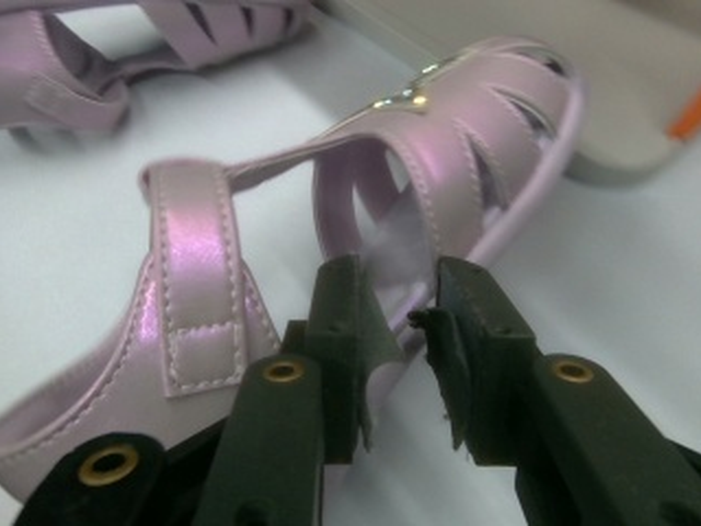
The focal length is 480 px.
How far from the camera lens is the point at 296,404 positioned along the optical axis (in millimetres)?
63

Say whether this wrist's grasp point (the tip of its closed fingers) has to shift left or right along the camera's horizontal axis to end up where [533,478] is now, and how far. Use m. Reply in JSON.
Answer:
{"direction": "right", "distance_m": 0.017}

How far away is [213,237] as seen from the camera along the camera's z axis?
0.292ft

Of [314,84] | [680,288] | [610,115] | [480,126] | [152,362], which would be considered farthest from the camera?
[314,84]

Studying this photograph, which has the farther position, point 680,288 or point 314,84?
point 314,84

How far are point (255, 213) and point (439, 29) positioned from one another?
0.129m

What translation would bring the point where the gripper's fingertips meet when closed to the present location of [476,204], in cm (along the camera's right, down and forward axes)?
(2.0, -2.0, 0.1)

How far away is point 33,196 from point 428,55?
18.5cm

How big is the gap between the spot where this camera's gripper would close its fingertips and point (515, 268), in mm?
75

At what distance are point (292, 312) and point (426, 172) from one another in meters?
0.083

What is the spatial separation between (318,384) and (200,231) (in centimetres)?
4.0

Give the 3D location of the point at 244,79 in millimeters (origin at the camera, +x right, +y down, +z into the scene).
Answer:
(-52, -89, 232)

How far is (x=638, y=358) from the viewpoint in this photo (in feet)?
0.491

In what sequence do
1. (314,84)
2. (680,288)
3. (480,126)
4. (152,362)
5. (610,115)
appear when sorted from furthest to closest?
(314,84) > (610,115) > (680,288) > (480,126) > (152,362)

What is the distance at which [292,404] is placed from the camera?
0.206 ft

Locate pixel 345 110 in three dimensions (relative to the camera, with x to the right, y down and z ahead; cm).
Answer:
(-0.2, -6.9, 21.6)

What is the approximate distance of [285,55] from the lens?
239 mm

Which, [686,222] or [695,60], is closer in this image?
[686,222]

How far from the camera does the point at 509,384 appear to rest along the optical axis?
74 mm

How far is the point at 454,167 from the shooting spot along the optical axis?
10.8 centimetres

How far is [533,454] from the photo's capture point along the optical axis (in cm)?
6.9

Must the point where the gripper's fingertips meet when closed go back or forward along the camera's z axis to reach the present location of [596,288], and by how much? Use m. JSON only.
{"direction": "forward", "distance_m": 0.050}

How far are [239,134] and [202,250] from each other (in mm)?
138

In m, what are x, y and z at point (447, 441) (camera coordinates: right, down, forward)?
(0.029, 0.053, 0.142)

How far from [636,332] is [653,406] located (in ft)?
0.079

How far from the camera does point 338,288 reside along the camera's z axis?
0.295ft
